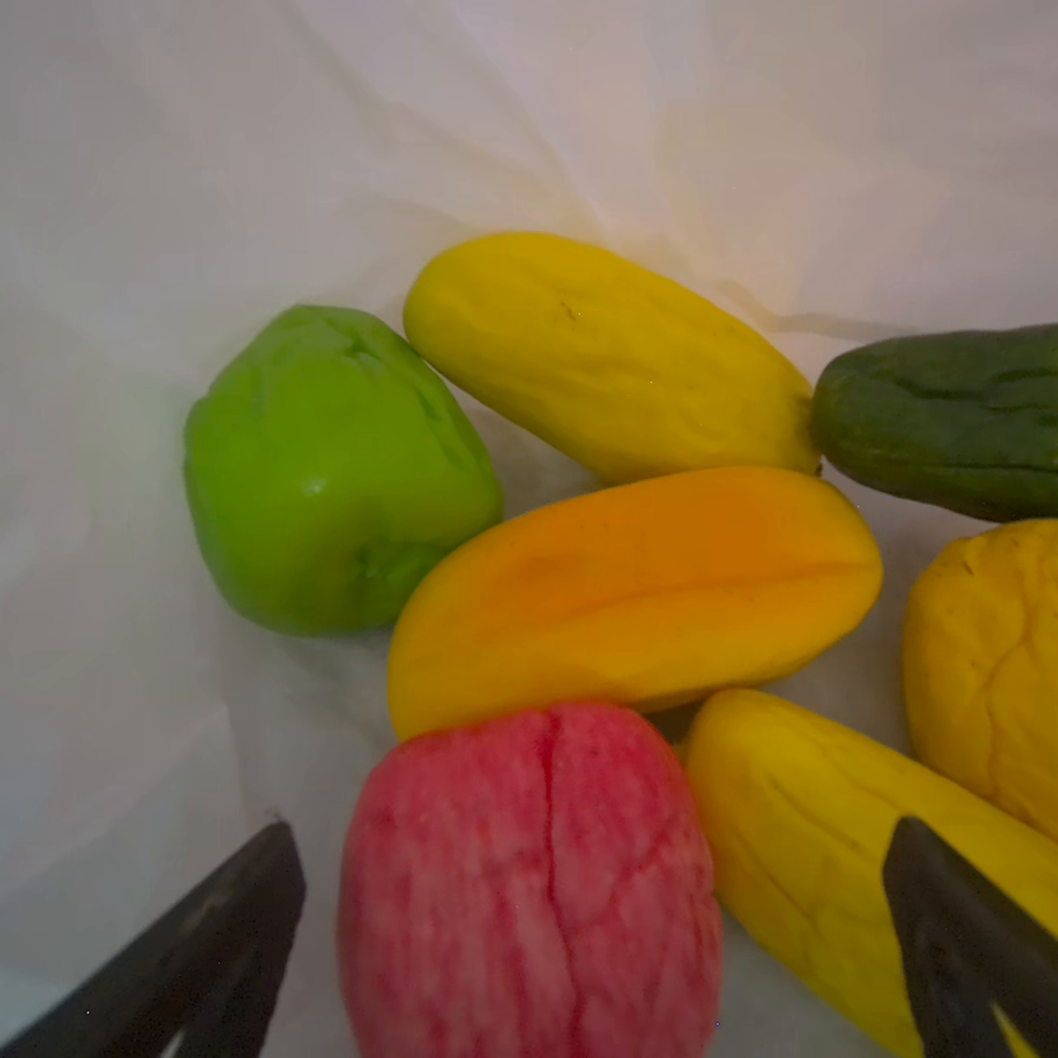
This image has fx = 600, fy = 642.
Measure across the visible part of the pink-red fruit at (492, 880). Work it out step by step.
True span: about 6.2 cm
Edge pixels: (341, 880), (712, 880)
Apparent span = 712 - 341 = 371 px
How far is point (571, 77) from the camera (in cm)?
23.5
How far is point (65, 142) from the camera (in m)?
0.265
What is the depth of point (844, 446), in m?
0.154
